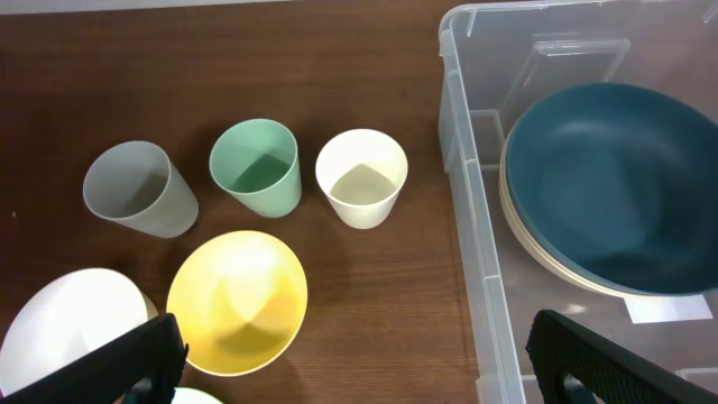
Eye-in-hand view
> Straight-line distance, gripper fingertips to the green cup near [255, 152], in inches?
My estimate: 11.8in.
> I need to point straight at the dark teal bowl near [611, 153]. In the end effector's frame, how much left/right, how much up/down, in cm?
The gripper should go 25.0cm right and 4.1cm down.
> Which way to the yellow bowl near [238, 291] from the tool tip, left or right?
Confirmed: left.
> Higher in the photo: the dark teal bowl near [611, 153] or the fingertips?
The dark teal bowl near [611, 153] is higher in the photo.
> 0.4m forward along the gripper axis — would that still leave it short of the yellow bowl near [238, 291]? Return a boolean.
False
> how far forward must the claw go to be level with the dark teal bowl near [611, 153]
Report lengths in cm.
That'd be 27.4cm.
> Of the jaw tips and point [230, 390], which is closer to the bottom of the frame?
Point [230, 390] is closer to the bottom edge than the jaw tips.
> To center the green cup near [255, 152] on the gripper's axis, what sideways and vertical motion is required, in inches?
Move the gripper 4.1in left and 1.7in down.
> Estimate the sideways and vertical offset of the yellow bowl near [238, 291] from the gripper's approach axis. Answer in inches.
The gripper should go 4.6in left and 6.2in down.
